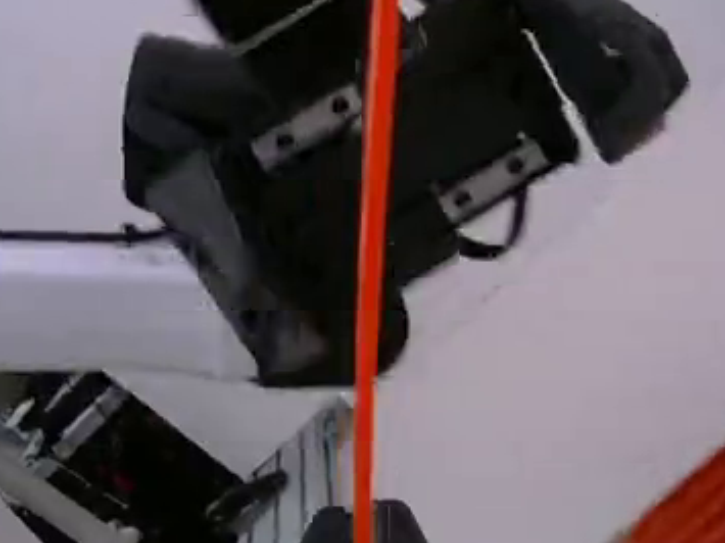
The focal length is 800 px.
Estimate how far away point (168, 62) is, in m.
0.308
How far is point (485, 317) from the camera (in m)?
0.866
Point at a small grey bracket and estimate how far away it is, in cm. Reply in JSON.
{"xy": [521, 164], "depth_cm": 25.6}
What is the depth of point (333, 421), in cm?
91.9
